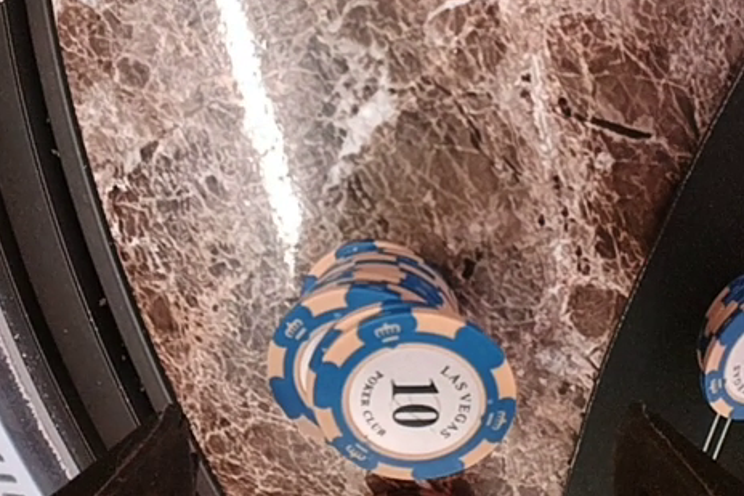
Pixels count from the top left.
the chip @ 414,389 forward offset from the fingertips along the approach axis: 1 centimeter
